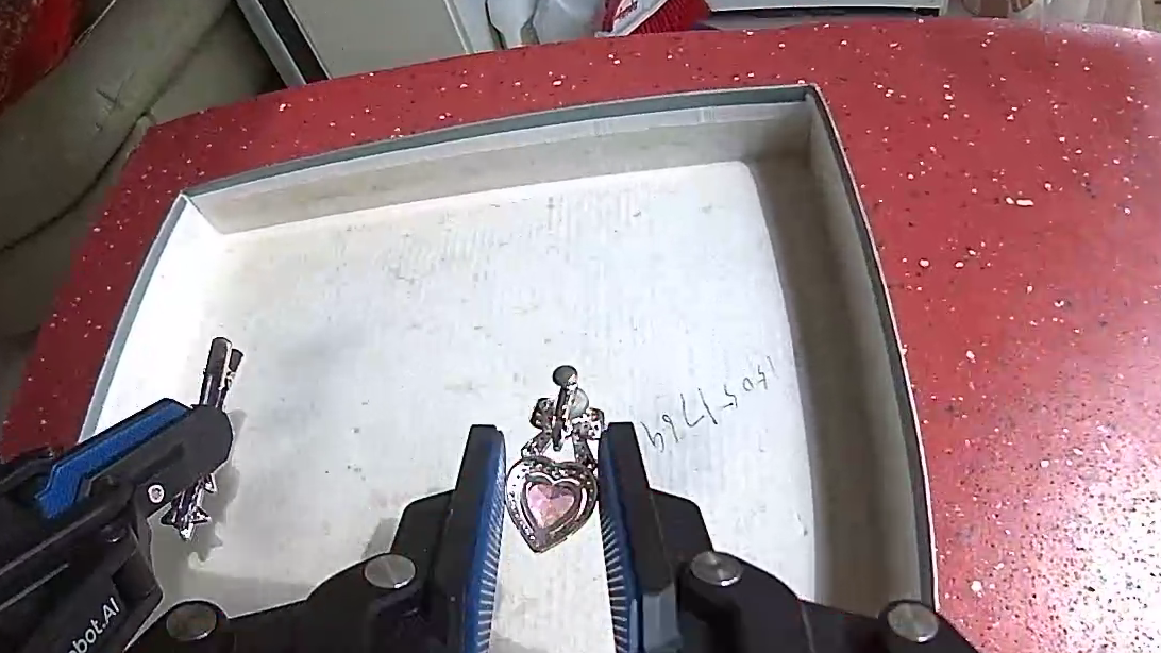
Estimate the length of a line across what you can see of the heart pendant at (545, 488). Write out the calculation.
Real size: about 1.8 cm
Edges: (523, 457), (576, 531)
Apparent size = sqrt((576 - 523)^2 + (531 - 457)^2) = 91 px
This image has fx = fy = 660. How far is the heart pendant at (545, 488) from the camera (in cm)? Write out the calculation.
Depth = focal length * real size / apparent size = 660 * 1.8 / 91 = 13.1 cm
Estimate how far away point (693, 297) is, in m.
0.22
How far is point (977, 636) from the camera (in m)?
0.14
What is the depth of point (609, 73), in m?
0.31
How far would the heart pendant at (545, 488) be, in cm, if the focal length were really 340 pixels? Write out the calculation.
Depth = focal length * real size / apparent size = 340 * 1.8 / 91 = 6.7 cm
